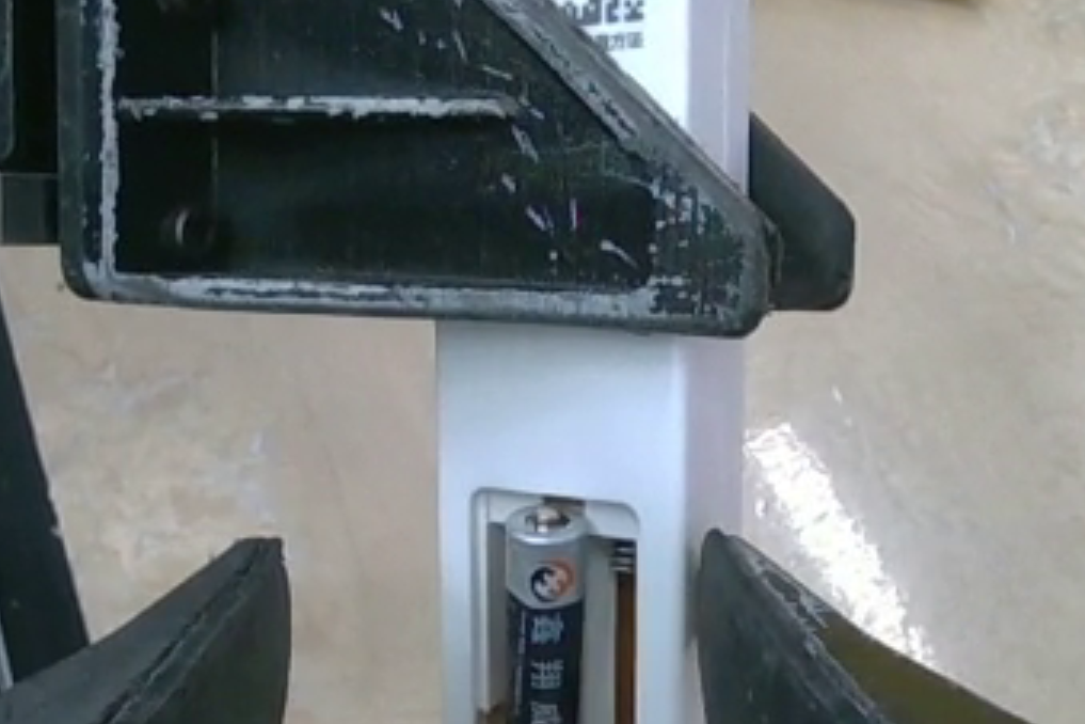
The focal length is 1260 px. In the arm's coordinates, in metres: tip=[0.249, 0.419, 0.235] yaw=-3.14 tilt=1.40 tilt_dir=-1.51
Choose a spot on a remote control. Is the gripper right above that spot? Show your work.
Remote control: at (577, 411)
Going straight down, the gripper lands at: (501, 579)
Error right in the picture ≈ 0.012 m
Error up in the picture ≈ 0.016 m
Picture right, in the arm's axes = (cos(yaw), sin(yaw)) = (cos(-3.14), sin(-3.14)) = (-1.000, -0.002)
Picture up, in the arm's axes = (-sin(yaw), cos(yaw)) = (0.002, -1.000)
Move = error right × picture right + error up × picture up = 0.012 × (-1.000, -0.002) + 0.016 × (0.002, -1.000) = (-0.012, -0.016) m
Target = tip + move = (0.249, 0.419) + (-0.012, -0.016) = (0.237, 0.403) m
Distance to move = √((-0.012)² + (-0.016)²) = 0.02000 m
Lined up (within 0.02 m)? 0.02000 ≥ 0.02, so no
